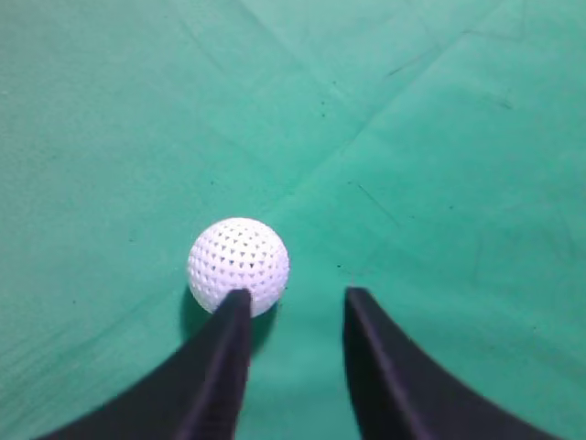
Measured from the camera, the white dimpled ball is 16.6 centimeters away.
